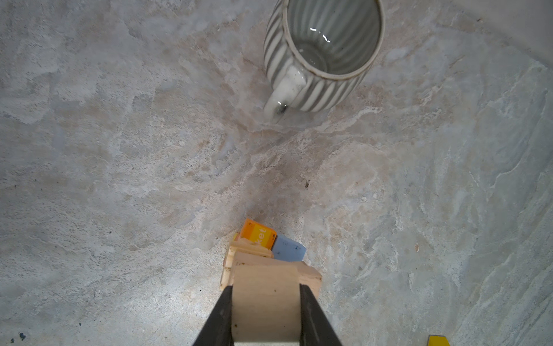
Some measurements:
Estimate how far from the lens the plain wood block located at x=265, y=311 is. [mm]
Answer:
88 mm
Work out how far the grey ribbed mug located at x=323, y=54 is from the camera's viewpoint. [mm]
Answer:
211 mm
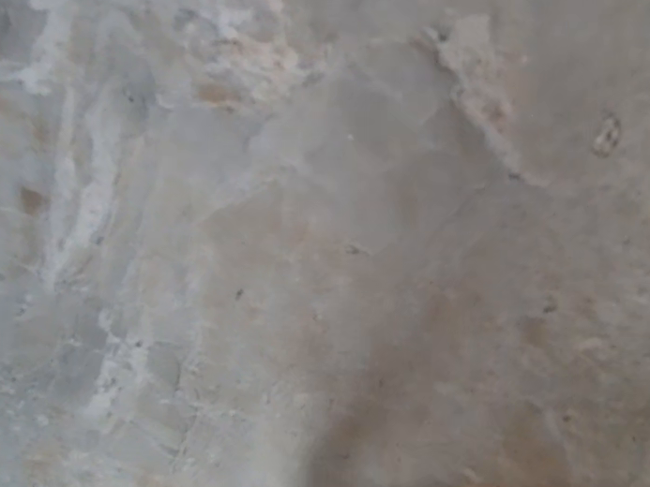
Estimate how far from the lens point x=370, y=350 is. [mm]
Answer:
100 mm
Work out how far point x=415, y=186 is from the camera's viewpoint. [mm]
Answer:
94 mm
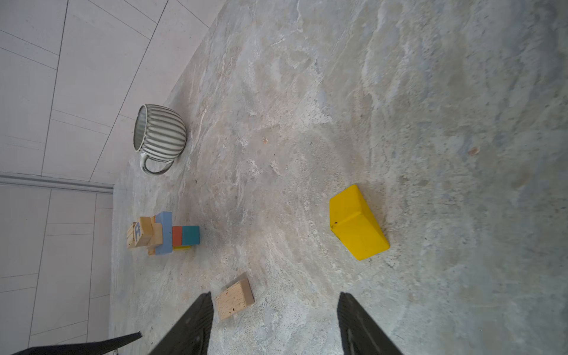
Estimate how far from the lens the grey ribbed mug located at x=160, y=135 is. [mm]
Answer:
366 mm
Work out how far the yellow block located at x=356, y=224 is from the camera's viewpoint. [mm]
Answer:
156 mm
